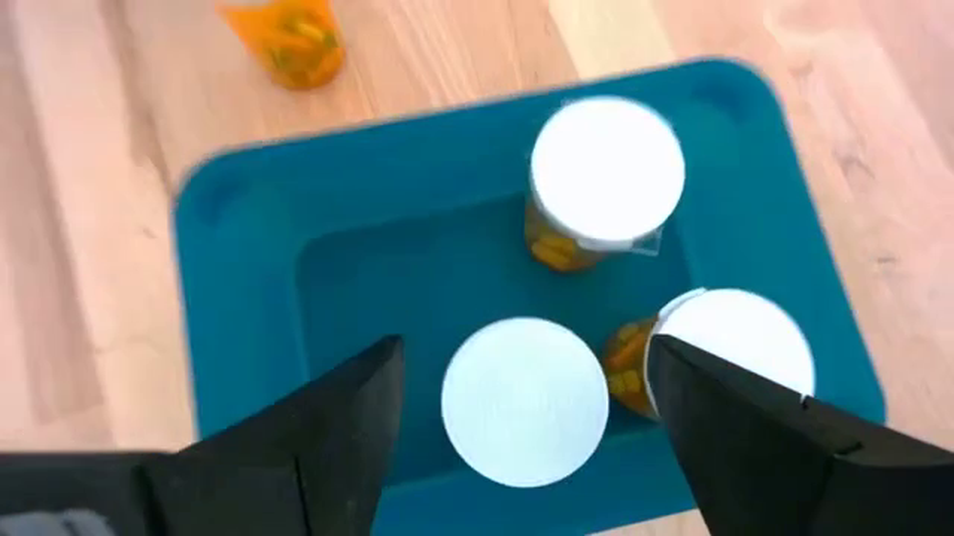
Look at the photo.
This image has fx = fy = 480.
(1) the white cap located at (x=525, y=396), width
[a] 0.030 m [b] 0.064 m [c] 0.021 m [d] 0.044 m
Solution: d
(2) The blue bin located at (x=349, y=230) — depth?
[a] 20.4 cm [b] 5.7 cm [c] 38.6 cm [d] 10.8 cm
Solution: a
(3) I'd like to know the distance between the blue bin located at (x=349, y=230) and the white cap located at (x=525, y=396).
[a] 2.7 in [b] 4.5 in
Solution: b
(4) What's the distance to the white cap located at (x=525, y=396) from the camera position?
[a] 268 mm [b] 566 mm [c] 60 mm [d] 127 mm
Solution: d
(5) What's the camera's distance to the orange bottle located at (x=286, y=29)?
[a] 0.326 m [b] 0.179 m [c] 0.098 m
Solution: b
